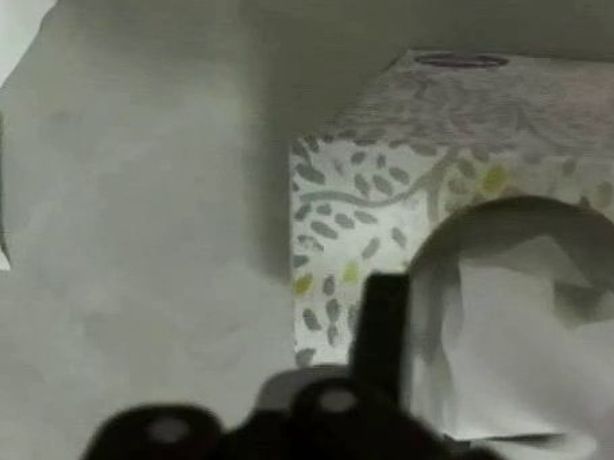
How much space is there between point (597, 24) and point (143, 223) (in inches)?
7.24

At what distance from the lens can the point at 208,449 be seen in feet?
0.366

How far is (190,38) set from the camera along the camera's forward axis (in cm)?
35.9

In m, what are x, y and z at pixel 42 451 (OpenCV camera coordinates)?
(-0.107, 0.092, 0.439)

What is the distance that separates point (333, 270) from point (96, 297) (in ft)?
0.669

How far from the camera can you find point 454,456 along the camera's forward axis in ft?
0.326

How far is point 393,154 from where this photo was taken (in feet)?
0.689

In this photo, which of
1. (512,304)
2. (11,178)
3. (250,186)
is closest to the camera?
(512,304)

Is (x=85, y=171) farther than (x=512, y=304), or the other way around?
(x=85, y=171)

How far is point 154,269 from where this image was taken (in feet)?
1.290

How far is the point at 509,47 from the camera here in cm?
32.3

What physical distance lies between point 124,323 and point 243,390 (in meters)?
0.053

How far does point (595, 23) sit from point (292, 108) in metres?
0.110

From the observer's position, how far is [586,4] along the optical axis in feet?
1.018

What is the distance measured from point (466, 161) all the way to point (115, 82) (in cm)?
20.0

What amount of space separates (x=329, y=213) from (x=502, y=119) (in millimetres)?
47

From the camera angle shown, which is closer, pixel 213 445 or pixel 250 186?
pixel 213 445

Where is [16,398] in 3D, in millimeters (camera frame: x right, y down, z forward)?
(-116, 69, 435)

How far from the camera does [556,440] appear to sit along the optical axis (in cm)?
15.0

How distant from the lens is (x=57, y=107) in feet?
1.260

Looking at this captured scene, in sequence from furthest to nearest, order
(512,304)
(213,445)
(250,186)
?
1. (250,186)
2. (512,304)
3. (213,445)

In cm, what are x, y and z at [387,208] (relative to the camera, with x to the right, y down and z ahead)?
(1.8, -0.5, 21.4)
